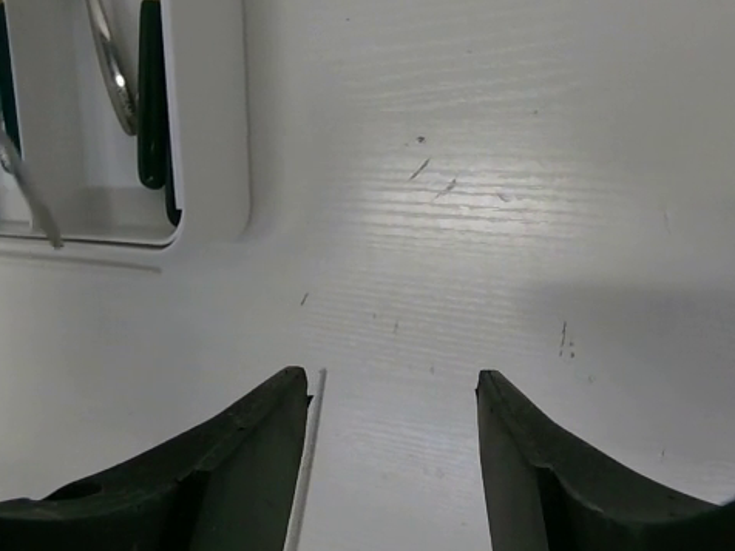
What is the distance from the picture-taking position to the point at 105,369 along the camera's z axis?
34.9cm

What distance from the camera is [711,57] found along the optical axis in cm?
18.5

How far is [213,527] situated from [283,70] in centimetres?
21.6

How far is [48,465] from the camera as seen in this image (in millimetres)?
391

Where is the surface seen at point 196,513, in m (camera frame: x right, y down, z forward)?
(-0.021, 0.030, 0.076)

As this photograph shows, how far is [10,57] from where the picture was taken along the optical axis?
0.961ft

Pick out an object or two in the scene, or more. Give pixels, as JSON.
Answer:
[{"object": "thin pale stick", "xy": [292, 525]}]

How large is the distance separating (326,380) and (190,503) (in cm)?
20.2

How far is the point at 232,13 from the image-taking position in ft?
0.844

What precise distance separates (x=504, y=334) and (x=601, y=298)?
39 millimetres

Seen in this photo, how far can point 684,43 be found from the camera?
187 millimetres

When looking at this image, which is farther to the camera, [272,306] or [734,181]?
[272,306]

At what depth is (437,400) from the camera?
25.0 centimetres

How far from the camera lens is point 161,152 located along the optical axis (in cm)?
28.4

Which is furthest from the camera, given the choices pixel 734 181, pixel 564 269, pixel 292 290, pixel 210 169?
pixel 292 290

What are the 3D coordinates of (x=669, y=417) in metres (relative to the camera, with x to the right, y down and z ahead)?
(0.107, 0.051, 0.206)

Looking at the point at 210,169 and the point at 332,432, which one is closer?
the point at 210,169

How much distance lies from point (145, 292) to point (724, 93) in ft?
0.900
